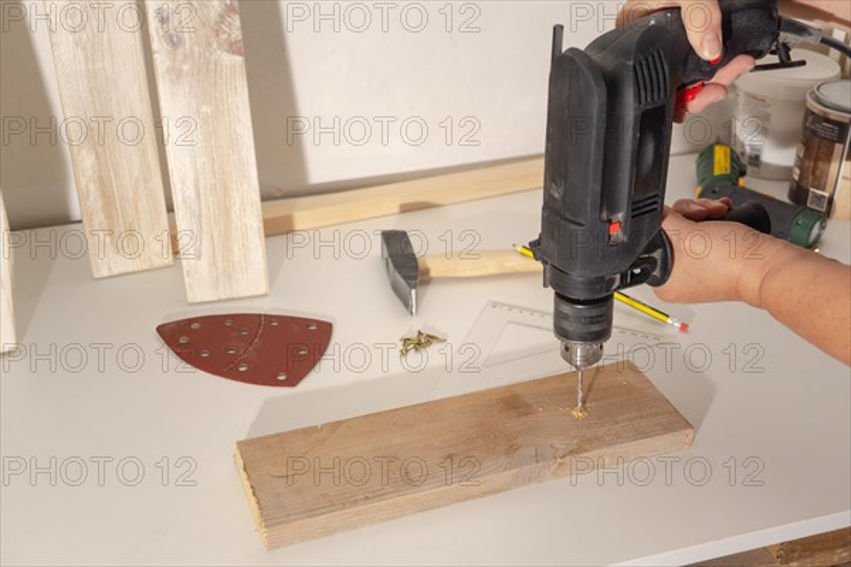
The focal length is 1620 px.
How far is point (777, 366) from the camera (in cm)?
144.3
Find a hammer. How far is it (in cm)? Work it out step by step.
Position in the image: (443, 265)
Edge pixels: (385, 265), (539, 264)
Size in the image = sqrt((539 - 385)^2 + (265 - 264)^2) = 154 px
Real size: about 14.8 cm
Distance = focal length * real size / size in the image = 1620 * 14.8 / 154 = 155.7 cm
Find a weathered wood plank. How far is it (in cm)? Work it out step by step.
Position in the image: (450, 451)
Edge pixels: (250, 493), (671, 408)
Size in the image = sqrt((671 - 250)^2 + (493 - 408)^2) = 429 px
Real size: about 34.7 cm
Distance = focal length * real size / size in the image = 1620 * 34.7 / 429 = 131.0 cm
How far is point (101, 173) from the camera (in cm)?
151.3
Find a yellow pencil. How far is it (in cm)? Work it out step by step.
Position in the image: (630, 302)
Edge pixels: (515, 247), (687, 329)
Size in the image = sqrt((687 - 515)^2 + (329 - 247)^2) = 191 px
Real size: about 17.6 cm
Distance = focal length * real size / size in the image = 1620 * 17.6 / 191 = 149.3 cm
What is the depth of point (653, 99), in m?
1.187
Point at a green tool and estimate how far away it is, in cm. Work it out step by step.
Position in the image: (732, 186)
Edge pixels: (698, 158), (820, 238)
Size in the image = sqrt((820 - 698)^2 + (238 - 158)^2) = 146 px
Real size: about 14.7 cm
Distance = focal length * real size / size in the image = 1620 * 14.7 / 146 = 163.1 cm
